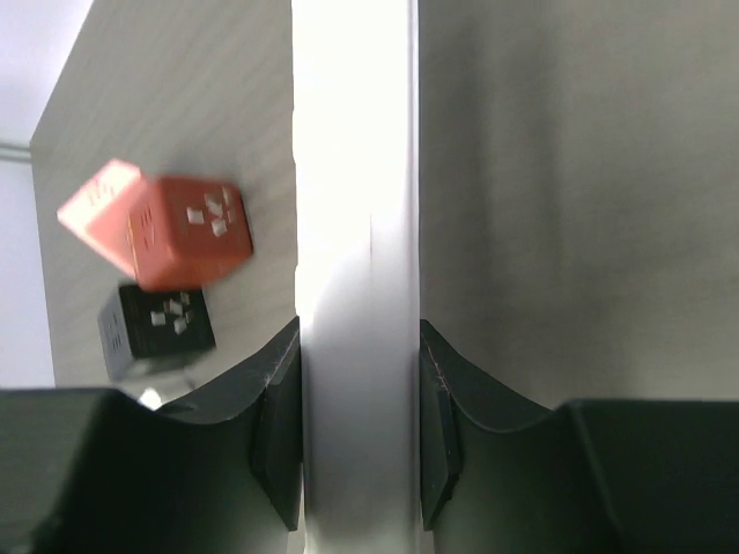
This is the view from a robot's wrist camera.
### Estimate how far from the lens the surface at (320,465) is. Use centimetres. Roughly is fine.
11 centimetres or so.

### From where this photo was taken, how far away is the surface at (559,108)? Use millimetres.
159 millimetres, roughly.

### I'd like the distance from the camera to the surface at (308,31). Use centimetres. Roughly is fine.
Approximately 10 centimetres.

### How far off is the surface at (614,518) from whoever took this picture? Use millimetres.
33 millimetres, roughly.

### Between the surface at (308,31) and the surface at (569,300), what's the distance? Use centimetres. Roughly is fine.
About 12 centimetres.

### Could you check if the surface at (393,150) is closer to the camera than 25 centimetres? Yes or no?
Yes.

